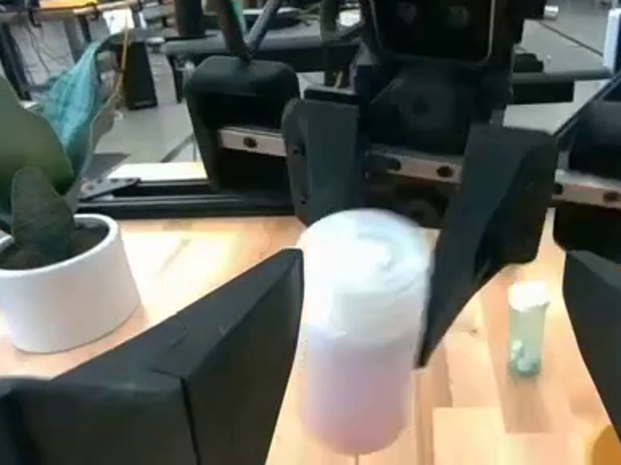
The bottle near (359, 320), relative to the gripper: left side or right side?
left

